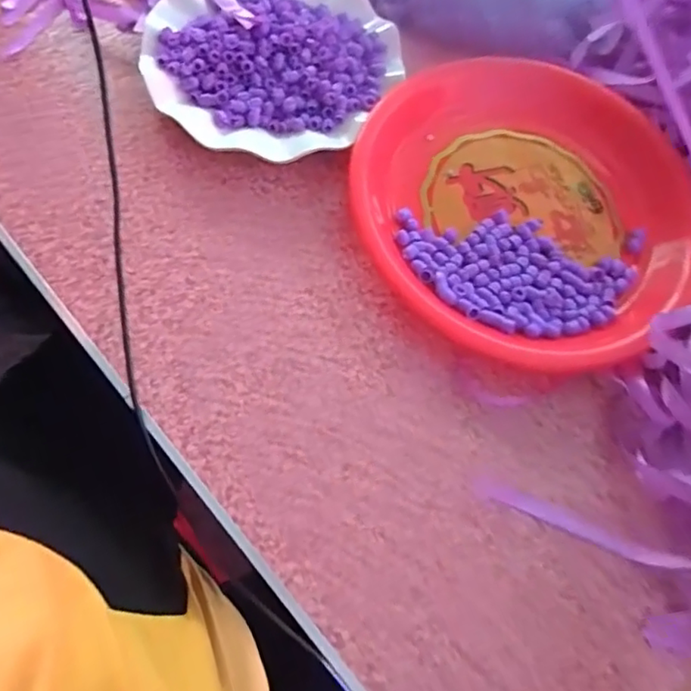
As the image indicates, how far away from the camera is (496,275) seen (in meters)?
0.365

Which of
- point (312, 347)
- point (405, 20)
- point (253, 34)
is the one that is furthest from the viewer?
point (405, 20)

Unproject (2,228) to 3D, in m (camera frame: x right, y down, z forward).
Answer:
(-0.215, -0.073, 0.345)

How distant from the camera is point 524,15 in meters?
0.433

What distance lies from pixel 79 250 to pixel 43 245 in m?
0.022

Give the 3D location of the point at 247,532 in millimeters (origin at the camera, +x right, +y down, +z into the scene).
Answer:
(-51, 95, 303)

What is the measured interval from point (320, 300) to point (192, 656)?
0.644ft

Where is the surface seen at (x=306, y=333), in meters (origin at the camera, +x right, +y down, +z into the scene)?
(-0.024, -0.008, 0.345)

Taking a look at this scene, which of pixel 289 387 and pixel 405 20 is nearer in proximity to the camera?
pixel 289 387

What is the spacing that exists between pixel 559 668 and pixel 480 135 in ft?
1.062

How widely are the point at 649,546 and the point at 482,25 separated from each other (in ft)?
1.237

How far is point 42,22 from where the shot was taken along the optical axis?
408 millimetres

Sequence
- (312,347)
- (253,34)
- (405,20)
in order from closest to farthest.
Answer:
(312,347) < (253,34) < (405,20)

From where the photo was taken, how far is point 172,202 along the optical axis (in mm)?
368

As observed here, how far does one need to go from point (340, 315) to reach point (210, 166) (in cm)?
14.0

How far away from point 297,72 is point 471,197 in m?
0.150

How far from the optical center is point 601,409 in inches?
13.84

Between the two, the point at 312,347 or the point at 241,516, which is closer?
the point at 241,516

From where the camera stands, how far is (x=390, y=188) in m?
0.378

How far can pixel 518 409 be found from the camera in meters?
0.344

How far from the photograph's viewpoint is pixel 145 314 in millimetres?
336

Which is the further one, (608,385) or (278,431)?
(608,385)

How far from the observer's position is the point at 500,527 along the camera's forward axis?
31.9 cm
